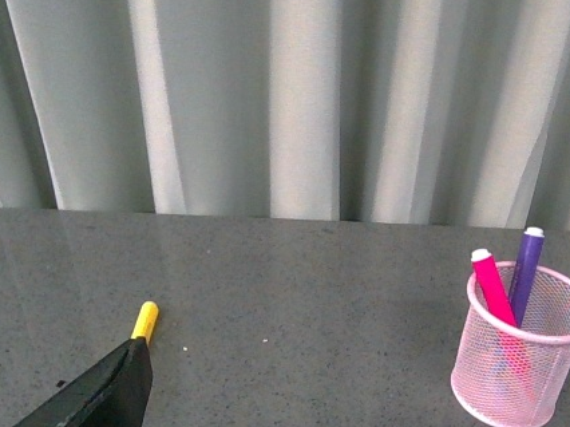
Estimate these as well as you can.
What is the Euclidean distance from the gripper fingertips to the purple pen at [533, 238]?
29.2 cm
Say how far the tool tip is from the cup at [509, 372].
30.3 cm
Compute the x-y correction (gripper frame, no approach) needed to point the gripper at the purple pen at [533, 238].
right by 14.0 cm, down by 10.4 cm
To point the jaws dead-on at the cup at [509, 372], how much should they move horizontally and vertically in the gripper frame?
right by 12.8 cm, down by 19.0 cm
